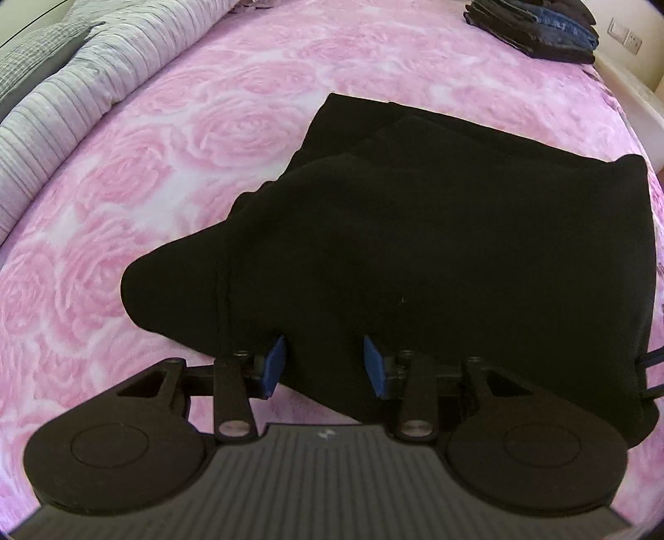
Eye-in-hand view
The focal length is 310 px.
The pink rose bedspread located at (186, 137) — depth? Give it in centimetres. 29.2 cm.
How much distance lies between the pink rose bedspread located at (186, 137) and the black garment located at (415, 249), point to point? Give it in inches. 10.8 in.
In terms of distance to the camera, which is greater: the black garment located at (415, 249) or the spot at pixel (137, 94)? The spot at pixel (137, 94).
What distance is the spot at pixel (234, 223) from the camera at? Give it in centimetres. 17.7 cm.
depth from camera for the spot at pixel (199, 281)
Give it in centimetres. 16.9 cm.
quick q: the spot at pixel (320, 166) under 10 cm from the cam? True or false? False.
